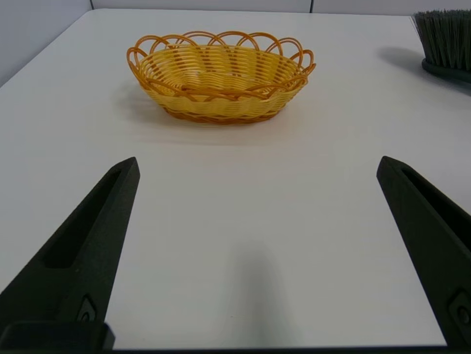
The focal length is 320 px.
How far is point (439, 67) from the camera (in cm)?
39.7
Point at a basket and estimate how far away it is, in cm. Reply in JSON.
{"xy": [220, 79], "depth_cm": 35.5}
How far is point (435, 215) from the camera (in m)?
0.089
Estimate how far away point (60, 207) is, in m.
0.237
